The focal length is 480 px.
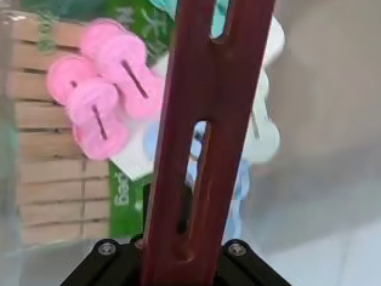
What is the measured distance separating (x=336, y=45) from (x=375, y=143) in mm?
87

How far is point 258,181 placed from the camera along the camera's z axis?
1.183 ft

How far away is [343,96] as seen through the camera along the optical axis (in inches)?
13.34

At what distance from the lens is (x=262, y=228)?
0.38 m

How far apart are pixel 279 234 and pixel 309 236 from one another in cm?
2.4

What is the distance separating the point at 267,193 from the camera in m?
0.37

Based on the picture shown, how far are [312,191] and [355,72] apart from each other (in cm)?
9.6

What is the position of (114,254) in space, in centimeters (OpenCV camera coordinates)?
(-2.3, 3.4, 14.4)

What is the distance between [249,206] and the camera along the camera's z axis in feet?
1.22

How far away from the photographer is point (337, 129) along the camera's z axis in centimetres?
35.1

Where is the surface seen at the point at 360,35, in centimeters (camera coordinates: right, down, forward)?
(10.8, -6.9, 31.8)

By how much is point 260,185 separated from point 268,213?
2.8cm

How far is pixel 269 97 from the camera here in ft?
1.08

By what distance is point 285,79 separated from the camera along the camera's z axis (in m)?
0.32

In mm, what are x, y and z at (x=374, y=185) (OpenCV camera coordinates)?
(138, 33, 378)

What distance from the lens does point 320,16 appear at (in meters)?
0.30
